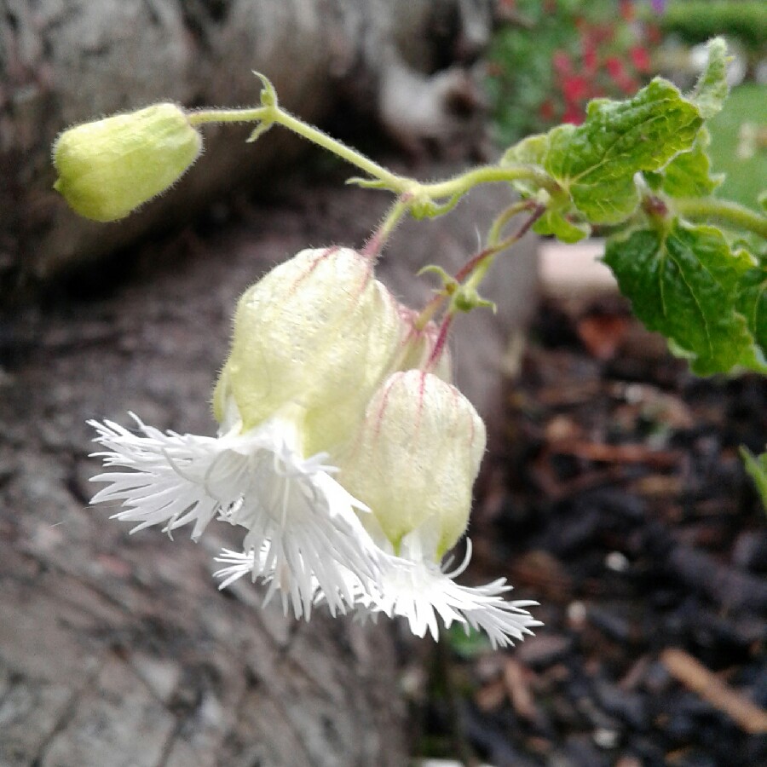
What's the spatial distance between the green leaf seen at <631, 147> and the green stem seen at <375, 168>? (in millimeters) No need to be exact. Answer: 30 mm
Could you estimate how far the white fringed flower seen at <248, 500> is from the camera? (in millimeters) No need to be exact. Answer: 133 mm.
quick q: the point at <238, 648> farther from cam than the green stem seen at <375, 168>? Answer: yes
The green leaf seen at <631, 147> — depth? (in millimeters) No need to be exact. Answer: Estimated at 150 mm.
depth from camera for the point at <379, 524>
(in millimeters) No need to be exact. Answer: I'd estimate 142 mm.
please estimate depth for the point at <270, 333>
(in millimeters) No need to be exact. Answer: 135 mm from the camera.
The point at <270, 333> to the white fringed flower seen at <248, 500>, how far? (in millimeters) No need to be exact. Answer: They're about 17 mm apart.
Camera-to-point at <24, 583> range? (in millimeters) No need to be exact. Answer: The point at <24, 583> sits about 171 mm away.
